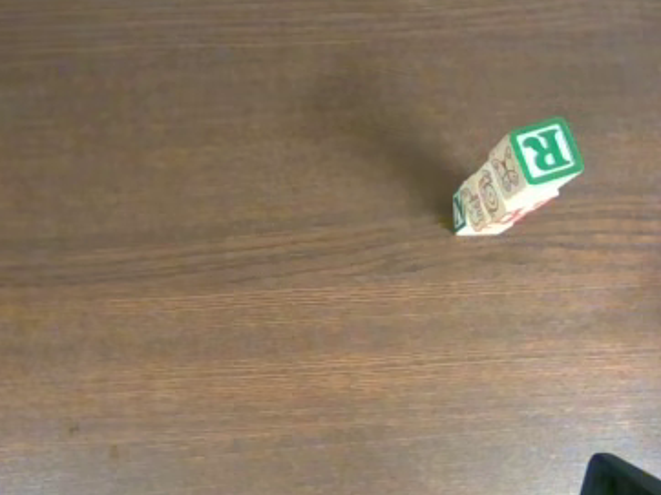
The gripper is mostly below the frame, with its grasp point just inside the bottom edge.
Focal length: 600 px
lateral correction for the cube at (534,163):
right
the cube at (534,163) approach depth from fingertips:
21.2 cm
